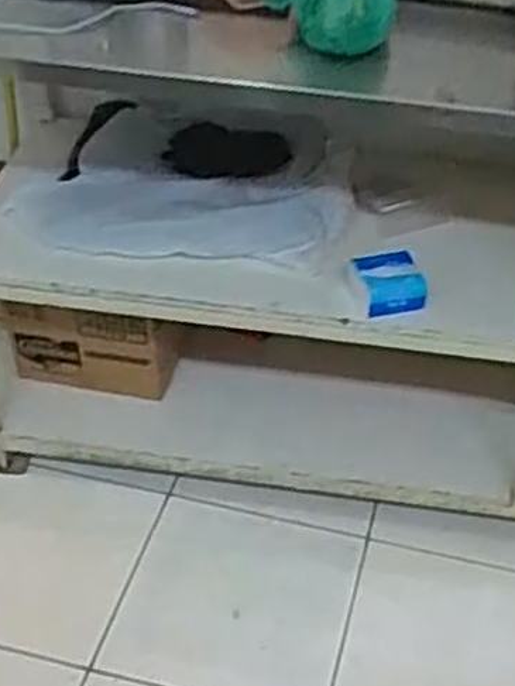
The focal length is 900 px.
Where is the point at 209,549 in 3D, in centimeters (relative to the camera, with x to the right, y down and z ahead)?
(-9.2, 39.3, 168.8)

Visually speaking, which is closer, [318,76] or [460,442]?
[318,76]

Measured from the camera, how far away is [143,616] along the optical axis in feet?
5.315

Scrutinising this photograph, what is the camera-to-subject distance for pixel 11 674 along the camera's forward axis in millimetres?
1509

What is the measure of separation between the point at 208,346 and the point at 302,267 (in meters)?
0.363

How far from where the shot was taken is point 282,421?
5.814 feet

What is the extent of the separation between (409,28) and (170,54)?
0.366 m

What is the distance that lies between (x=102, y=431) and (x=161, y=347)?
0.209 m

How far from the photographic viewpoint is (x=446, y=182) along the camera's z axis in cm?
180.5

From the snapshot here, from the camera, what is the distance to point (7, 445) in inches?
71.50

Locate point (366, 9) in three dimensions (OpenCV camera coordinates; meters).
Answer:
(0.144, -0.433, 1.242)

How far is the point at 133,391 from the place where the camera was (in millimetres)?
1840

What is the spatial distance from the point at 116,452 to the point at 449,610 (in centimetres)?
71.8

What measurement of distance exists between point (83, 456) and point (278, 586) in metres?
0.478

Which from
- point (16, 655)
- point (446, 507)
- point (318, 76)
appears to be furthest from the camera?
point (446, 507)

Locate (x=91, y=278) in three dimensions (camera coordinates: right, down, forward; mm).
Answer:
(-269, -101, 1507)

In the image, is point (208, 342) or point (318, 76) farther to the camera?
point (208, 342)

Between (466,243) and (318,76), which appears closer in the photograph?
(318,76)

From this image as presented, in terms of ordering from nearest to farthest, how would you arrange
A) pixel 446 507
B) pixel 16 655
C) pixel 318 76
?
pixel 318 76, pixel 16 655, pixel 446 507

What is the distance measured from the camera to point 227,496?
1746mm

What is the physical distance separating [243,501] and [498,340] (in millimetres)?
601

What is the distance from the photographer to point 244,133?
1.746m

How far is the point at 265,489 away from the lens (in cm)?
174.0
